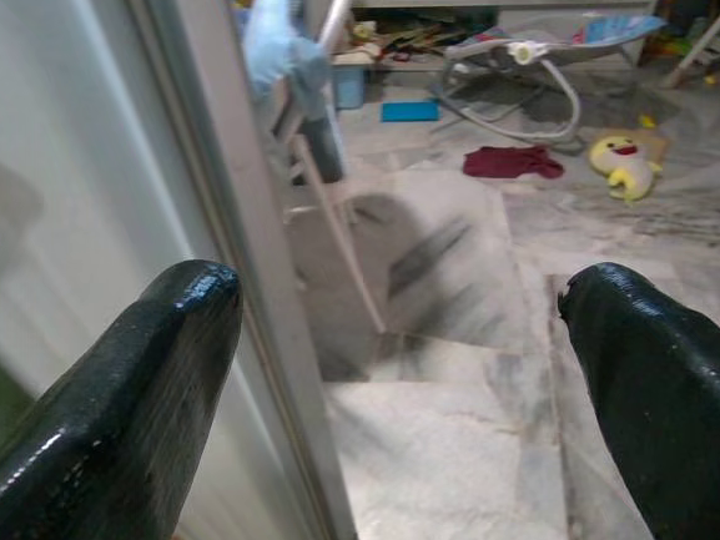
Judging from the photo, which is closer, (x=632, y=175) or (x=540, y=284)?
(x=540, y=284)

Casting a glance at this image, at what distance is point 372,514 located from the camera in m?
0.844

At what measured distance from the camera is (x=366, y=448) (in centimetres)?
92.5

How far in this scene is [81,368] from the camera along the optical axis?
64 mm

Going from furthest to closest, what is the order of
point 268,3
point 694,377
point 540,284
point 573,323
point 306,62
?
point 540,284
point 268,3
point 306,62
point 573,323
point 694,377

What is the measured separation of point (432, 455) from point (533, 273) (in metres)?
0.528

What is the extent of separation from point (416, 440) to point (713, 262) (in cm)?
86.2

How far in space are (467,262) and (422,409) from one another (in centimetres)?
42.8

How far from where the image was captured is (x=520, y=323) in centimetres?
110.7

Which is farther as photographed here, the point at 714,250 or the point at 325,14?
the point at 714,250

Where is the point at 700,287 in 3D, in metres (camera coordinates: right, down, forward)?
(0.779, 0.040, 1.154)

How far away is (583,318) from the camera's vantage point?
0.326 ft

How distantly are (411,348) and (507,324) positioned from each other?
220mm

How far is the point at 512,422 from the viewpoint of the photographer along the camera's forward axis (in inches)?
37.11

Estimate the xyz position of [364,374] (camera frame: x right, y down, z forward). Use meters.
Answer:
(0.010, 0.212, 1.036)

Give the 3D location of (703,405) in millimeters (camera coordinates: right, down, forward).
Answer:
(45, 18, 66)

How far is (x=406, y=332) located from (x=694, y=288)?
0.671 metres

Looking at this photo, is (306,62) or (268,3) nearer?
(306,62)

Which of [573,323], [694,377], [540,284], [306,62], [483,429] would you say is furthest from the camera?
[540,284]

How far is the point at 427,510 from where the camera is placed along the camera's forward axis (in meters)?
0.843

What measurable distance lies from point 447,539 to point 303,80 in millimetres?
725

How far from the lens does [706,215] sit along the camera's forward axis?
1.338 meters

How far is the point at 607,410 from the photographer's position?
0.302 feet
